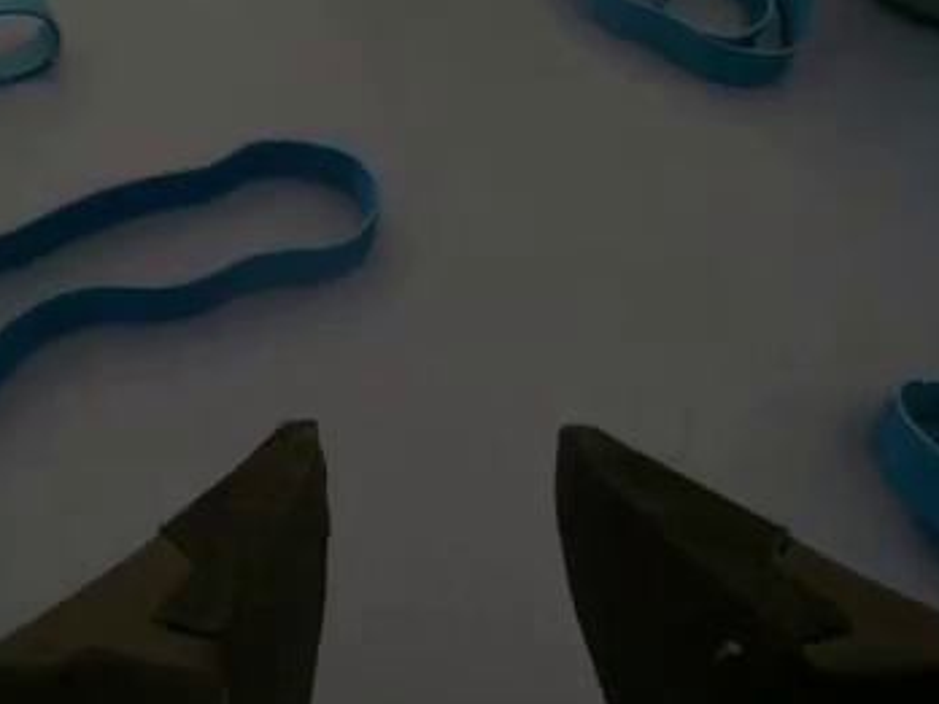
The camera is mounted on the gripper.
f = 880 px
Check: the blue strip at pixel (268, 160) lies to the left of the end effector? Yes
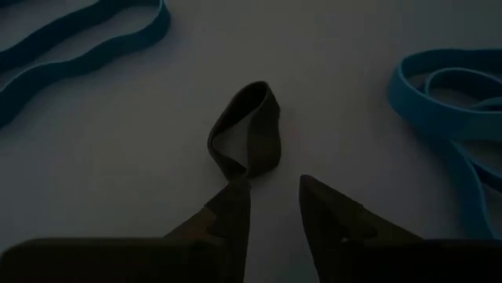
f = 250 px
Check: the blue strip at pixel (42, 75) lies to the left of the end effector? Yes
